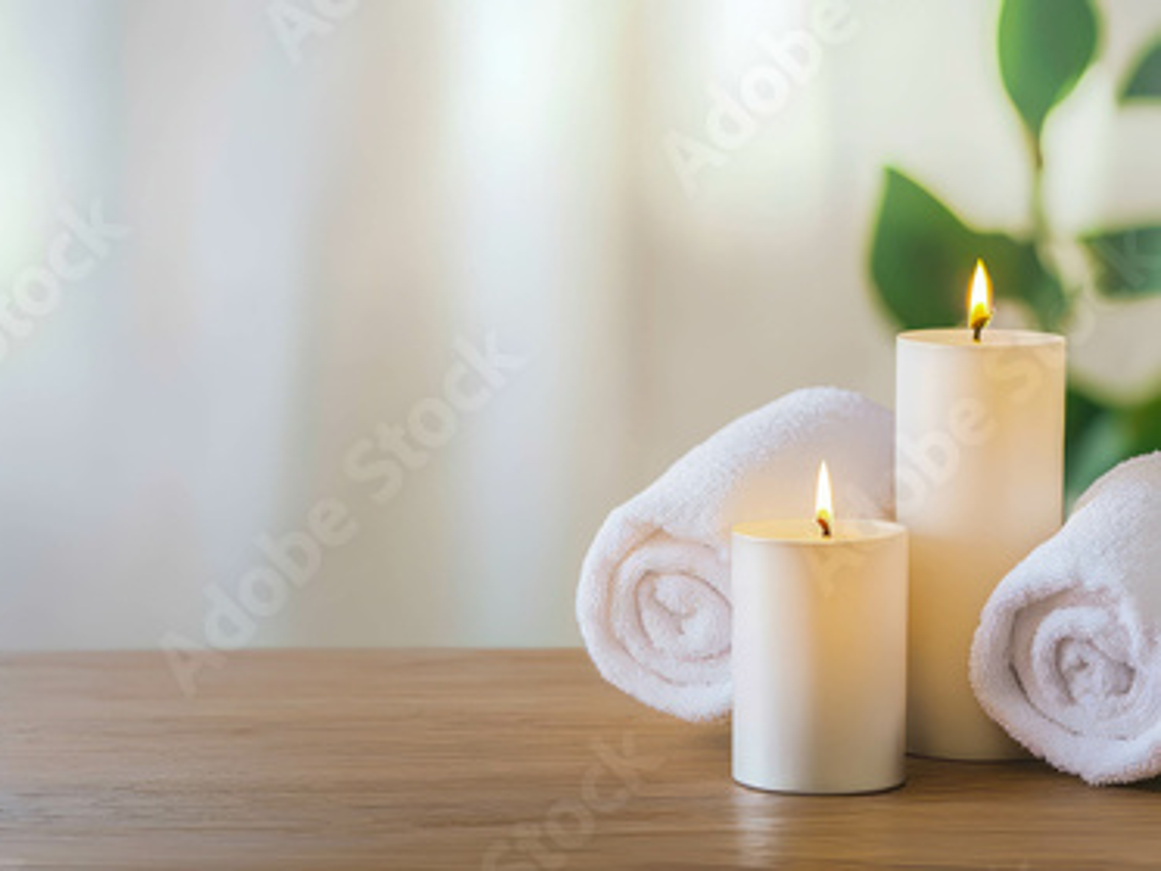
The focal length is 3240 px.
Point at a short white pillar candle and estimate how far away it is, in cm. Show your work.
Location: (820, 654)
Edges: (820, 791), (823, 517)
Size in pixels = √((823 - 820)² + (791 - 517)²) = 274 px
Actual size ≈ 10.3 cm
Distance from the camera = focal length · actual size / size in pixels = 3240 · 10.3 / 274 = 121.8 cm
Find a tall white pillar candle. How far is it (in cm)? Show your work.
Location: (972, 505)
Edges: (941, 754), (985, 281)
Size in pixels = √((985 - 941)² + (754 - 281)²) = 475 px
Actual size ≈ 18.4 cm
Distance from the camera = focal length · actual size / size in pixels = 3240 · 18.4 / 475 = 125.5 cm
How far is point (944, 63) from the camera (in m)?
1.604
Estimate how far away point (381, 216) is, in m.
1.602
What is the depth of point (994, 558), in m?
1.257
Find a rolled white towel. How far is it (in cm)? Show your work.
Location: (692, 533)
Edges: (599, 670), (854, 393)
Size in pixels = √((854 - 599)² + (670 - 393)²) = 377 px
Actual size ≈ 15.0 cm
Distance from the camera = focal length · actual size / size in pixels = 3240 · 15.0 / 377 = 128.9 cm
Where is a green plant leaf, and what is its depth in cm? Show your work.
Location: (947, 262)
Edges: (876, 231), (1066, 309)
Size in pixels = √((1066 - 876)² + (309 - 231)²) = 205 px
Actual size ≈ 10.3 cm
Distance from the camera = focal length · actual size / size in pixels = 3240 · 10.3 / 205 = 162.8 cm
